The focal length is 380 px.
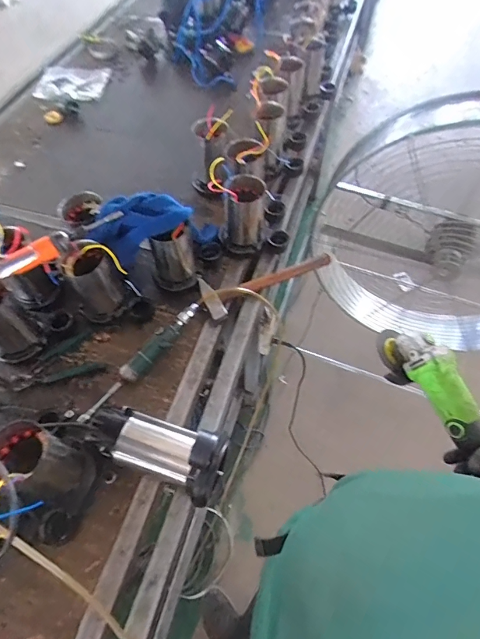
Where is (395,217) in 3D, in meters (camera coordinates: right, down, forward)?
(0.491, -0.321, 1.211)

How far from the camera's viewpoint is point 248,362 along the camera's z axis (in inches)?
51.51

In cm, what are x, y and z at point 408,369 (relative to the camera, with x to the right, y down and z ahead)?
(29.2, 8.7, 66.5)

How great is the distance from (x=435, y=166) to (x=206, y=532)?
131.6 centimetres

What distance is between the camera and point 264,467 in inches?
57.18

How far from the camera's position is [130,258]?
2.920 ft

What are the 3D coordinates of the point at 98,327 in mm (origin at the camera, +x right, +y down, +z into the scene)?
(-315, 19, 852)

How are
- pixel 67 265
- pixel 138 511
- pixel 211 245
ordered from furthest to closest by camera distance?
pixel 211 245 → pixel 67 265 → pixel 138 511

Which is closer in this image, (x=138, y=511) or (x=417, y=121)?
(x=138, y=511)

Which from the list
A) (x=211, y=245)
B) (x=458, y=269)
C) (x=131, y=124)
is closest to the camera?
(x=211, y=245)

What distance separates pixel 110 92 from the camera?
1381mm

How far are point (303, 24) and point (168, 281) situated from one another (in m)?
1.089

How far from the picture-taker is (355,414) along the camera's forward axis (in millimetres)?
1543

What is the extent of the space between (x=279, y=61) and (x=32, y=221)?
857 millimetres

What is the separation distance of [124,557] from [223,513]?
78.3 cm

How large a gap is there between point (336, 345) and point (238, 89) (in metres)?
1.170

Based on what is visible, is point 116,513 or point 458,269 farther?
point 458,269

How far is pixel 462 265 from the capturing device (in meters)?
1.109

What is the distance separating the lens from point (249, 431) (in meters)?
1.493

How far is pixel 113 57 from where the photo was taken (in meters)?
1.497

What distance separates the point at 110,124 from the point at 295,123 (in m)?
0.632

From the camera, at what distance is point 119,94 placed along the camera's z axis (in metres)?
1.386

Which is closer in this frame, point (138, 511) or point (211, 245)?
point (138, 511)
